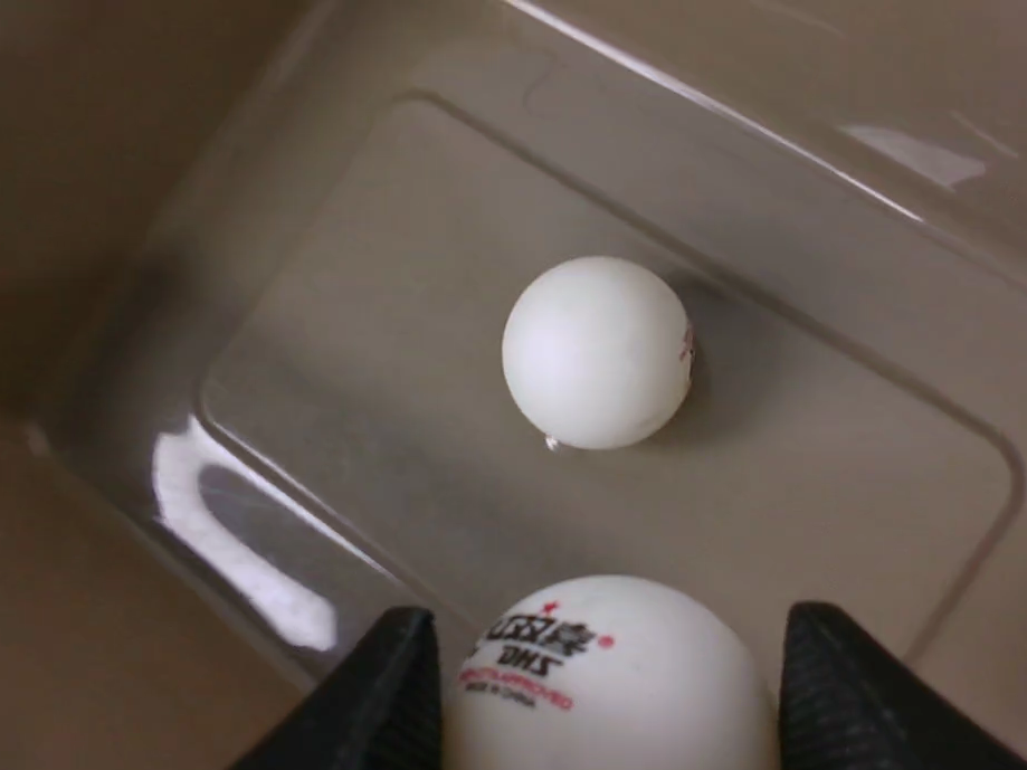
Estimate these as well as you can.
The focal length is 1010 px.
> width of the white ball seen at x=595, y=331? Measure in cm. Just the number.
4.0
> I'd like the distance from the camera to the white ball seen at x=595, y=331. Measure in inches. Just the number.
8.0
